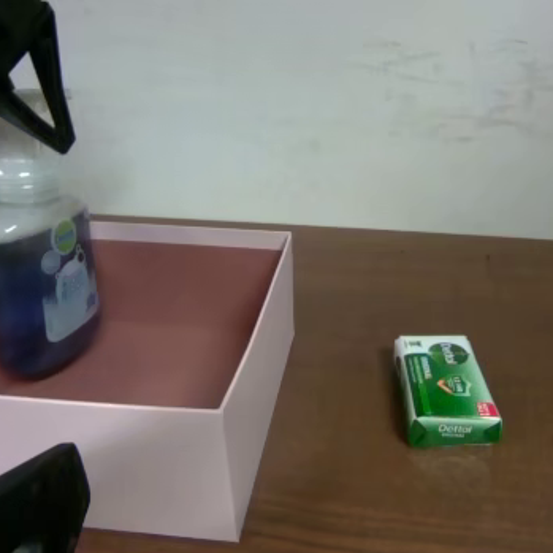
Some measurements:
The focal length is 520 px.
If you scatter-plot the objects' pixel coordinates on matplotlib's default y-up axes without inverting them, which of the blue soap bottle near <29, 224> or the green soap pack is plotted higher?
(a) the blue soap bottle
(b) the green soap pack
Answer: (b)
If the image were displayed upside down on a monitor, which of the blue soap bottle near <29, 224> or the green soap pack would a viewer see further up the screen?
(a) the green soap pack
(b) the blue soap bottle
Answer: (a)
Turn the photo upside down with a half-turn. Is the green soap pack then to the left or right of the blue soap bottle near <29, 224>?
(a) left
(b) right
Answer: (a)
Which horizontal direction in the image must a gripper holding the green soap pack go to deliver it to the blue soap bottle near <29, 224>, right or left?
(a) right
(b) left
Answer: (b)
